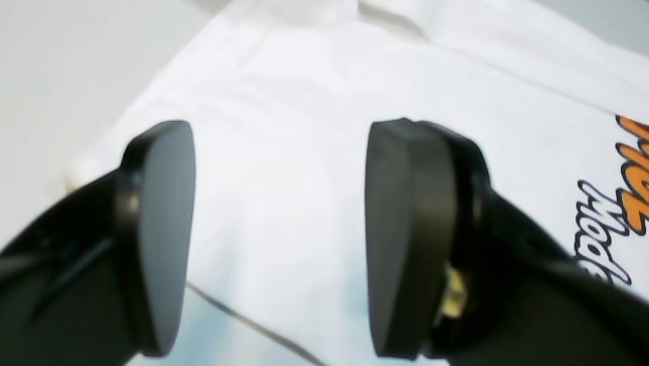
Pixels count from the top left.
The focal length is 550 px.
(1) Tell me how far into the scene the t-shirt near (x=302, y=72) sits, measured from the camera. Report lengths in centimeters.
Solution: 27.4 centimeters or so.
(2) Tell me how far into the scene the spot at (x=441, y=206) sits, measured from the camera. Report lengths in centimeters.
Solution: 8.4 centimeters or so.
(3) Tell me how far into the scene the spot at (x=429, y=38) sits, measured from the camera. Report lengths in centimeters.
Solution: 31.7 centimeters or so.
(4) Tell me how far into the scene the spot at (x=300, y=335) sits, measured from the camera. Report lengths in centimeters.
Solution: 20.1 centimeters or so.
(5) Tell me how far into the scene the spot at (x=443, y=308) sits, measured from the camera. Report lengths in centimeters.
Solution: 8.8 centimeters or so.
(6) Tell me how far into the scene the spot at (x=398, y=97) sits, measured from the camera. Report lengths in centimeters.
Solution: 28.2 centimeters or so.
